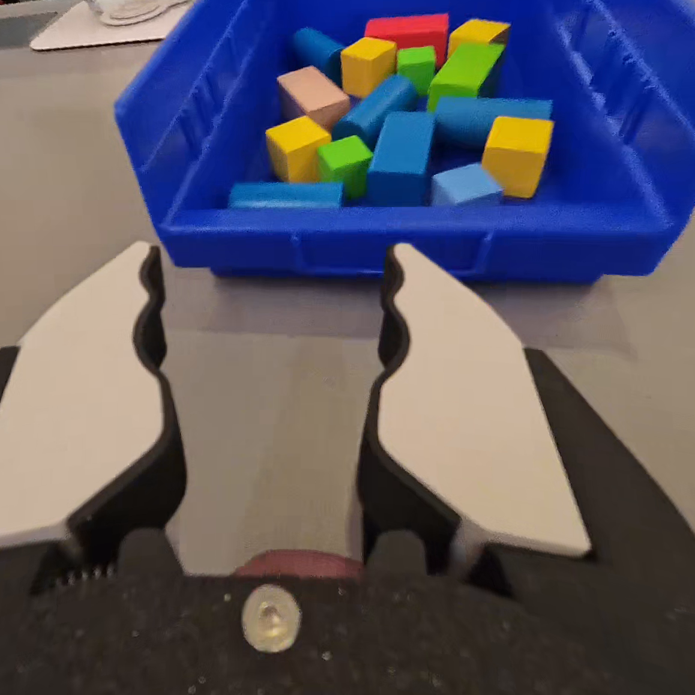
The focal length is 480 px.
The estimated depth of the small light blue block seen at [464, 186] from the camera is 24.2 centimetres.
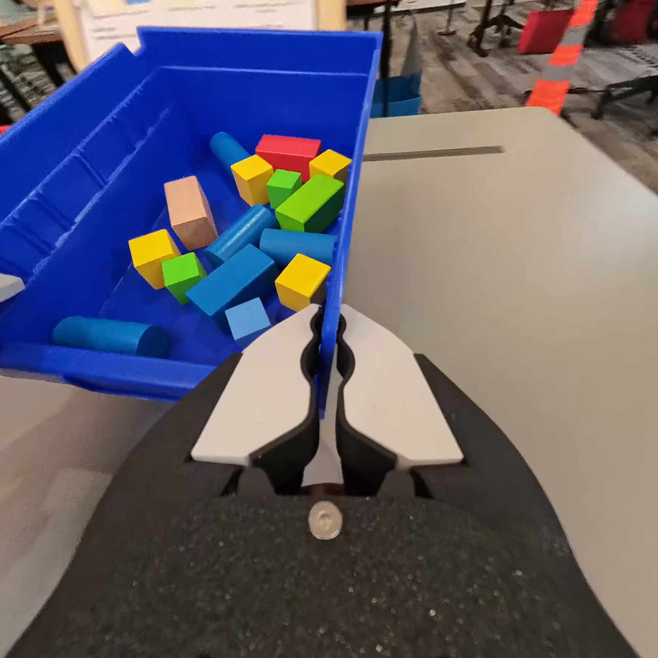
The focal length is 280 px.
The estimated depth of the tan block seen at [189, 213] from the camera is 22.9 centimetres.
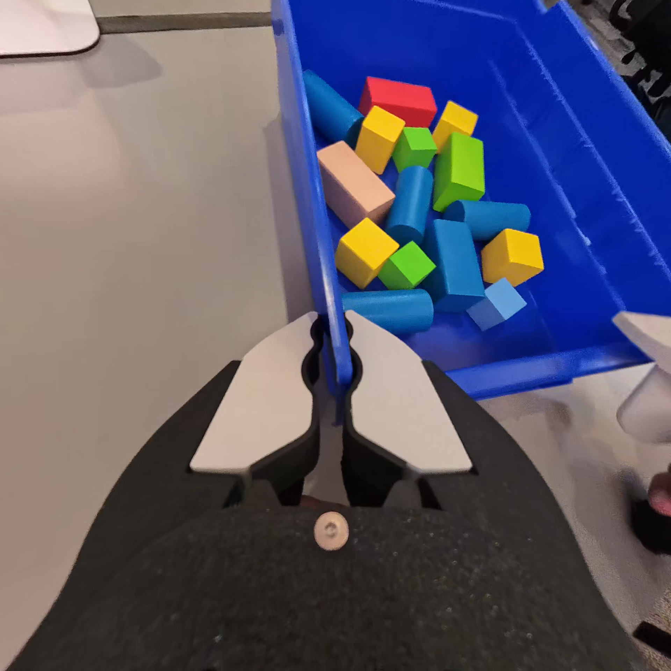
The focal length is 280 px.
The estimated depth of the spot at pixel [83, 144] from the camera is 21.0 centimetres.
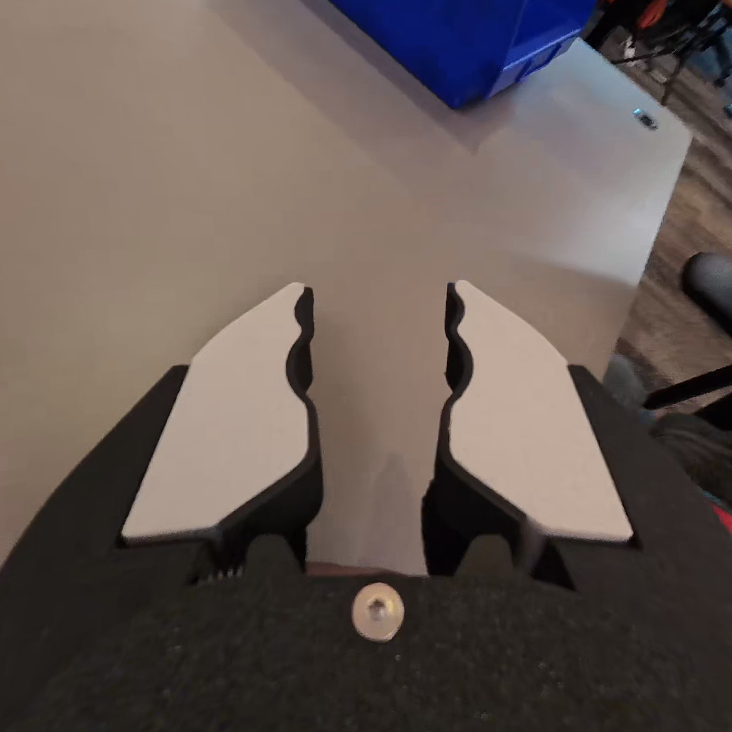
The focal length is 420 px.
The estimated depth of the spot at pixel [342, 162] from the camera is 26.2 centimetres.
